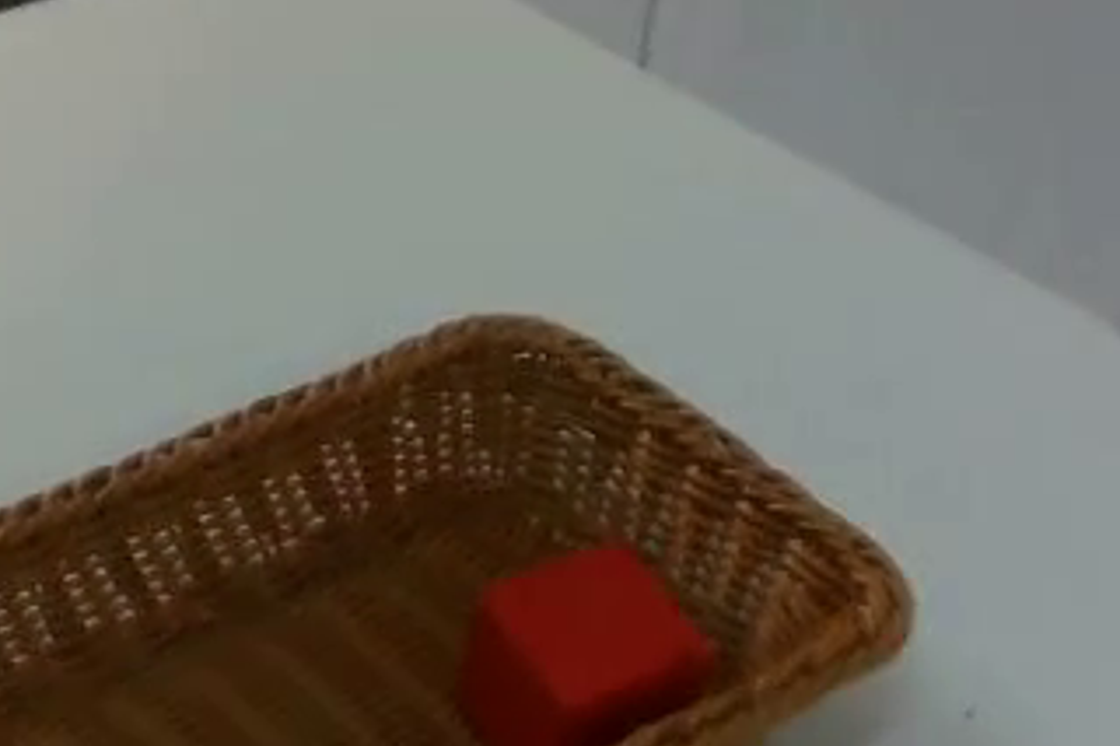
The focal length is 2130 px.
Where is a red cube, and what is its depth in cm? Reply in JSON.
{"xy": [579, 642], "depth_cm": 58.1}
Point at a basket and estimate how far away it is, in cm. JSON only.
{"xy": [127, 723], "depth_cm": 62.6}
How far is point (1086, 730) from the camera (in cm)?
65.7
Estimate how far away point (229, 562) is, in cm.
65.9
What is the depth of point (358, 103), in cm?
93.3
